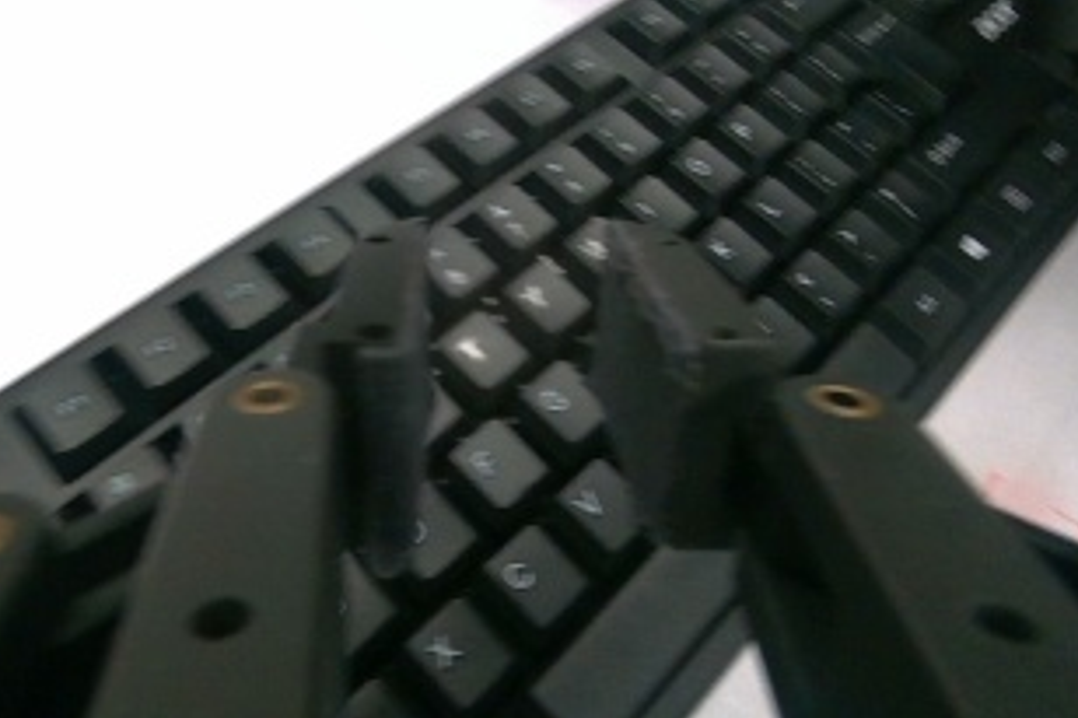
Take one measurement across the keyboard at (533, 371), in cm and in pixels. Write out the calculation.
Real size ≈ 12.8 cm
Opposite edges: (390, 146), (720, 666)
Size in the image = sqrt((720 - 390)^2 + (666 - 146)^2) = 616 px
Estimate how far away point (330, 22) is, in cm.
22.1
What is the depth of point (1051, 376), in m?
0.19
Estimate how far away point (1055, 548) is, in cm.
6.6
